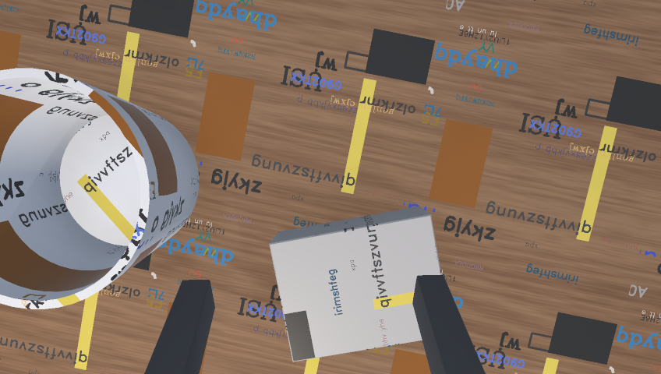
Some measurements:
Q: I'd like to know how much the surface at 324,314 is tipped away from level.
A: 0°
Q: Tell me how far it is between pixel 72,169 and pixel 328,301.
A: 8.6 inches
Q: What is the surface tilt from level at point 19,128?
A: 85°
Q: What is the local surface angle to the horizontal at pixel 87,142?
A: 0°
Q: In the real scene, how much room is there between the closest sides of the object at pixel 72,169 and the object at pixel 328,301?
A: 2.5 inches
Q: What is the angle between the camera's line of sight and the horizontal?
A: 85°
